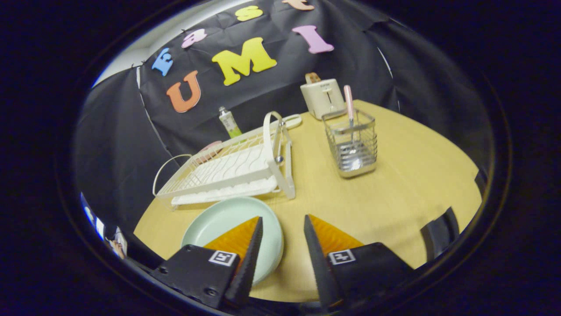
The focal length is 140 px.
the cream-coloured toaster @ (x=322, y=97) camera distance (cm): 41.6
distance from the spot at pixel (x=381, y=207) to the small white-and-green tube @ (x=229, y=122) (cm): 61.0
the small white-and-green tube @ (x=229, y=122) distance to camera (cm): 55.6
